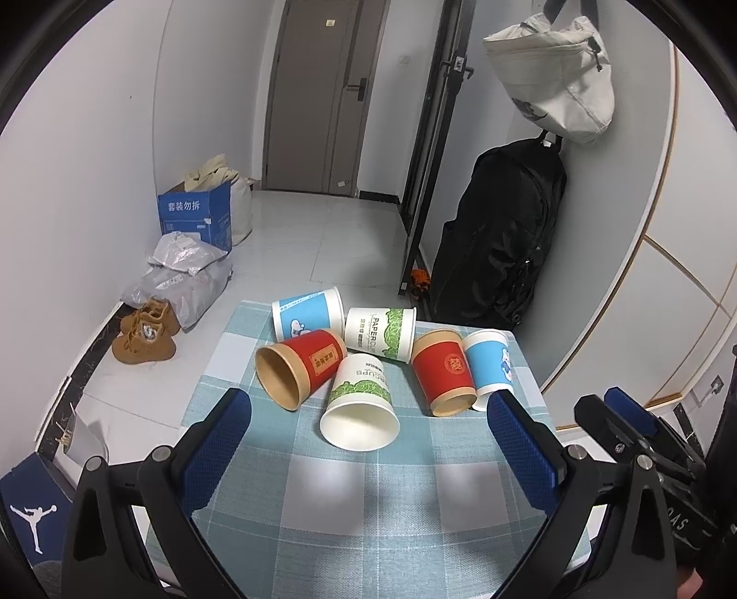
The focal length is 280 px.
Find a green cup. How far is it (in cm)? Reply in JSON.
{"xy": [380, 331], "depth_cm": 31.5}
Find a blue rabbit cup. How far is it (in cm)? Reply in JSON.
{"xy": [488, 363], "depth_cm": 28.8}
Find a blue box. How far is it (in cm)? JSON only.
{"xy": [194, 216], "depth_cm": 94.7}
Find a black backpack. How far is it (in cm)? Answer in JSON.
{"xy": [497, 240], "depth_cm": 44.1}
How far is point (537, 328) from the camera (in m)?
0.489
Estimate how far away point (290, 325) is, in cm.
30.9
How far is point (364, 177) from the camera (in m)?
2.142
